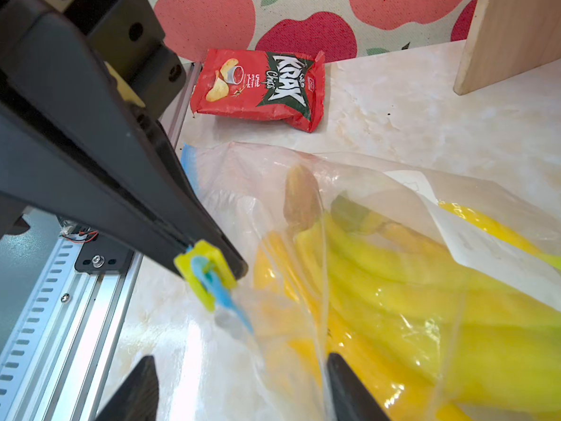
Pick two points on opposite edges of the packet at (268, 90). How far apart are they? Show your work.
True span ≈ 19.2 cm
Opposite edges: (194, 89), (324, 92)
Apparent span = √((324 - 194)² + (92 - 89)²) = 130 px
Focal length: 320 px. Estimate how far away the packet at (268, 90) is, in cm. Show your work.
Distance = focal length × true span / apparent span = 320 × 19.2 / 130 = 47.3 cm
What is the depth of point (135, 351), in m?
0.310
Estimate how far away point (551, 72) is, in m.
0.395
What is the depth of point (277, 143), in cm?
43.8
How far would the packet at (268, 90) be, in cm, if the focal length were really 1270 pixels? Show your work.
Distance = focal length × true span / apparent span = 1270 × 19.2 / 130 = 187.6 cm
